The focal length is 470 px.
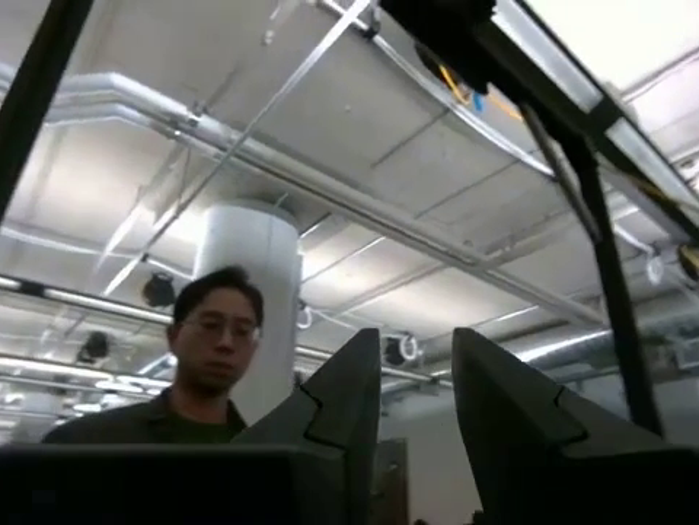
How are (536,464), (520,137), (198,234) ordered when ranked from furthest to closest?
(198,234) > (520,137) > (536,464)

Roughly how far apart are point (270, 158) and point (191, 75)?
0.58 meters

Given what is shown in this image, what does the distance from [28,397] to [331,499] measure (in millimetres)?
6865

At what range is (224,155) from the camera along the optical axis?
2580mm

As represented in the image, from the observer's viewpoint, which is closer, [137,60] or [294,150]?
[137,60]

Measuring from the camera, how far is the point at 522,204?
3204 mm

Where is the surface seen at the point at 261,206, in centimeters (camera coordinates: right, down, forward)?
(-58.8, -38.0, 324.6)

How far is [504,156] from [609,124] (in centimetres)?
130.6

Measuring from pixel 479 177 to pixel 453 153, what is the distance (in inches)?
11.13

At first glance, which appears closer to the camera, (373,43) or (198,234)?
(373,43)

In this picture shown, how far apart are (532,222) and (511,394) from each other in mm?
3537

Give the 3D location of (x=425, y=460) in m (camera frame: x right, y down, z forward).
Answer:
(0.885, 2.257, 5.315)

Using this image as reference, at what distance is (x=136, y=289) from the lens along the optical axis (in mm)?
4045

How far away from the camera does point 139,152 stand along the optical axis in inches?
109.74

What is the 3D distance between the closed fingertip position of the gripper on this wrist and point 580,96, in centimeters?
161.9

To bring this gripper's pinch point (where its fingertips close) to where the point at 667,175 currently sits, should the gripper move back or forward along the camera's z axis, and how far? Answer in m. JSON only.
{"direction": "forward", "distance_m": 1.693}

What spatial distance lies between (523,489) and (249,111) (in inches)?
105.55

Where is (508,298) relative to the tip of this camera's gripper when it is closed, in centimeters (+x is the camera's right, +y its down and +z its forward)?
(148.4, 31.5, 421.6)

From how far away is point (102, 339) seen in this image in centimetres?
502.0

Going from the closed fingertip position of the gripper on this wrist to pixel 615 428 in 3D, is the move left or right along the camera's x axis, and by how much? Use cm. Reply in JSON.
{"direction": "right", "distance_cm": 1.8}

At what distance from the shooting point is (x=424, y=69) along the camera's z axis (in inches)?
91.64

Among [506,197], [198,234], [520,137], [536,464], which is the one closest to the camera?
[536,464]

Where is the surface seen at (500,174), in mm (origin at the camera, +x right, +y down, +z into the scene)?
(974, -566, 2974)

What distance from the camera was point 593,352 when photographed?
4.71m

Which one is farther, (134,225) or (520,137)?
(134,225)

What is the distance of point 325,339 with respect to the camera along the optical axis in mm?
5050

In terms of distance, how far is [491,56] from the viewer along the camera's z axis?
855 millimetres
